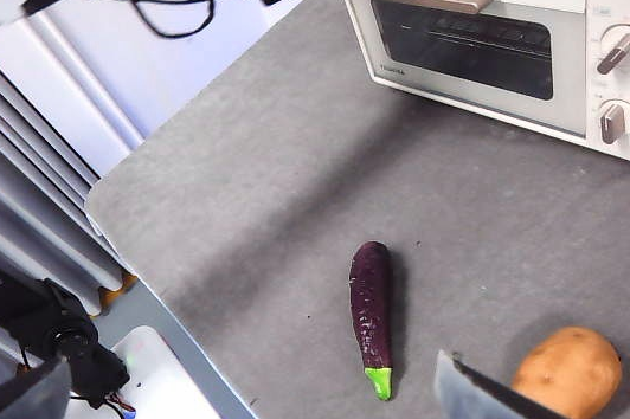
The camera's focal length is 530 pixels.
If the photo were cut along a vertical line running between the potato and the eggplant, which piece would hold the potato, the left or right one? Right
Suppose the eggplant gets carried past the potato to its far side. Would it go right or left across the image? Right
